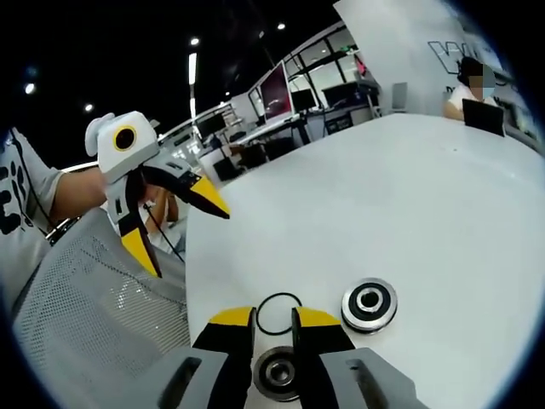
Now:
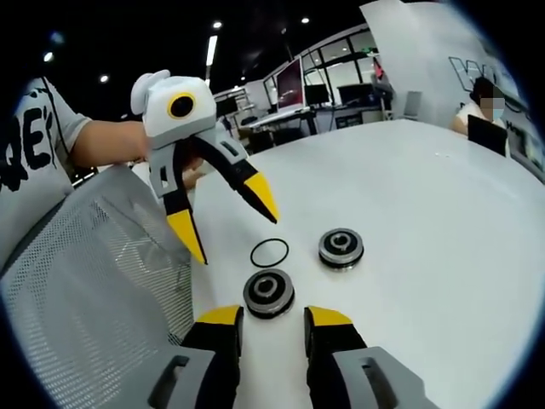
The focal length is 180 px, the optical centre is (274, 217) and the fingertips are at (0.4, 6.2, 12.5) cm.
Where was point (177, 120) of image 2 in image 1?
[123, 152]
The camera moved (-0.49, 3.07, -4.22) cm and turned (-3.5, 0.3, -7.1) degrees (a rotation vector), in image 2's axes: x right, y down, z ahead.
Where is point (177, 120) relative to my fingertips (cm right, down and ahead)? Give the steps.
In image 1: (123, 152)
Lens distortion: too large to triangulate
Depth by eye ~ 13.8 cm
Right of the camera ~ -9.4 cm
Down from the camera ~ -9.4 cm
From the fingertips = (right, down, depth) - fingertips = (-9.4, -9.4, 13.8) - (0.4, 6.2, 12.5) = (-9.8, -15.6, 1.3) cm
Between the fingers? no
